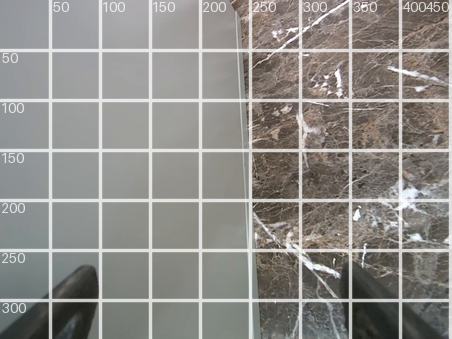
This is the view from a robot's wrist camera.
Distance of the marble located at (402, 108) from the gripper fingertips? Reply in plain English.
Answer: Straight-line range from the fingertips to the marble located at (402, 108): 280 mm.
